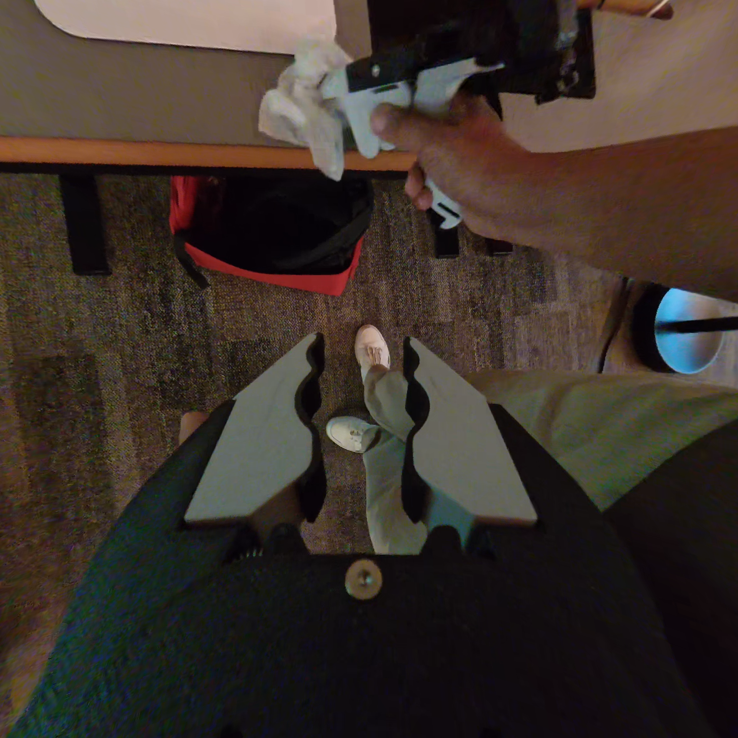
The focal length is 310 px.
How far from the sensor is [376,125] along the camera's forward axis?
235mm

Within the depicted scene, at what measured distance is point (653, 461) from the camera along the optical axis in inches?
8.90

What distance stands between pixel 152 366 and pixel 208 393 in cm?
16.8

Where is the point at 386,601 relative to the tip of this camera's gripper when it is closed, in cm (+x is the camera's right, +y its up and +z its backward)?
(0.3, -5.1, 10.5)

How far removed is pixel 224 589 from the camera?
1.93 inches

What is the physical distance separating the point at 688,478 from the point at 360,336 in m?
0.83

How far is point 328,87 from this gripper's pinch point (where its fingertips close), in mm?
237

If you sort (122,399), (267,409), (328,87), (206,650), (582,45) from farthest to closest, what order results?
1. (122,399)
2. (582,45)
3. (328,87)
4. (267,409)
5. (206,650)

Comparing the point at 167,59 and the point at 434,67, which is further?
the point at 167,59

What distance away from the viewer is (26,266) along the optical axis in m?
0.81

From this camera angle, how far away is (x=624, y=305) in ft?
4.15

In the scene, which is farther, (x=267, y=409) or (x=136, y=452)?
(x=136, y=452)

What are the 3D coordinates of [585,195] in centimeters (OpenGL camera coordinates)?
(12.3, 9.8, -17.6)

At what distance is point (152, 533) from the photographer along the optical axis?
60mm

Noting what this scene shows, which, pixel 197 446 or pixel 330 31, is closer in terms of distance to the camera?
pixel 197 446

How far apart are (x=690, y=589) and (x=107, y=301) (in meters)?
1.18

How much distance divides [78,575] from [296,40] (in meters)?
1.29

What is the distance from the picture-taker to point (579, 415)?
0.980 feet

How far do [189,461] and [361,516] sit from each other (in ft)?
3.53

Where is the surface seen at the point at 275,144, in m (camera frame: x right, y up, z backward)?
(-0.085, 0.204, -0.282)

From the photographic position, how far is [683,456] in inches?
8.38

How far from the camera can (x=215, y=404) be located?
93.1 centimetres

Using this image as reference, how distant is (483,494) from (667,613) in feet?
0.67

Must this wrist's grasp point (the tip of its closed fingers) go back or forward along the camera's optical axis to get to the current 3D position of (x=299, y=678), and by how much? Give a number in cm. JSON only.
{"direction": "back", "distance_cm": 11.2}

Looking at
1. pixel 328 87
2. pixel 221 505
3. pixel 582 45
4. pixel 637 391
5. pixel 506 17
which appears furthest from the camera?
pixel 582 45

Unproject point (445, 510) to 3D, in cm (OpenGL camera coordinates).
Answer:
(1.7, -3.1, -6.8)

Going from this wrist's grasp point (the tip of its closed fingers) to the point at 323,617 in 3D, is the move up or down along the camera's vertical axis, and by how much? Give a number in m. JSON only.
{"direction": "down", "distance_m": 0.051}
